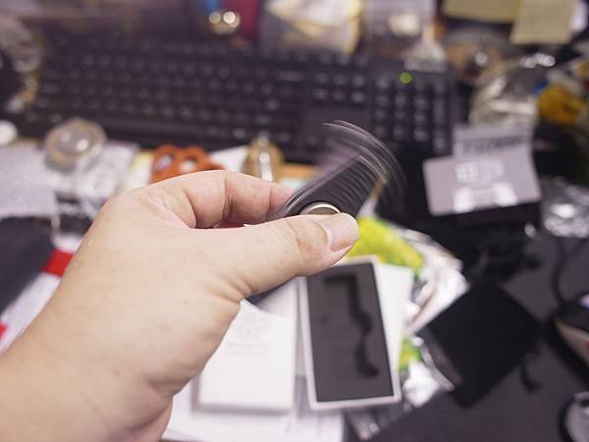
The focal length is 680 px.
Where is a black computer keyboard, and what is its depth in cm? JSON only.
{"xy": [237, 95], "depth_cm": 65.4}
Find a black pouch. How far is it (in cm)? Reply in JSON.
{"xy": [480, 340], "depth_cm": 56.4}
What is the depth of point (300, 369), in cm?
53.9
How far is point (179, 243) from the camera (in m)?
0.405
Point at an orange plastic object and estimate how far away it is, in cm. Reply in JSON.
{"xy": [180, 161], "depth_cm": 61.0}
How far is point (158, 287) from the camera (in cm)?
39.4
